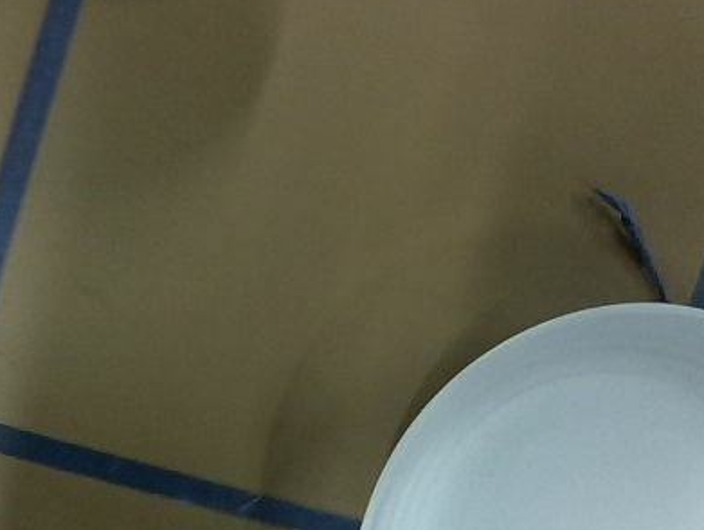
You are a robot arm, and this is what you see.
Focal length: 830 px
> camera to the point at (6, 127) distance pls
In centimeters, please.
26.6 centimeters
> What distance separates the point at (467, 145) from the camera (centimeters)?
29.6 centimeters
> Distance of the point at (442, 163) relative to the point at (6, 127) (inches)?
5.7 inches
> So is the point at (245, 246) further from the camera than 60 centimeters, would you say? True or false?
false
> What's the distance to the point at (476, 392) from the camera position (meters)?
0.282 meters
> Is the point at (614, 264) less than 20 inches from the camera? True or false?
true
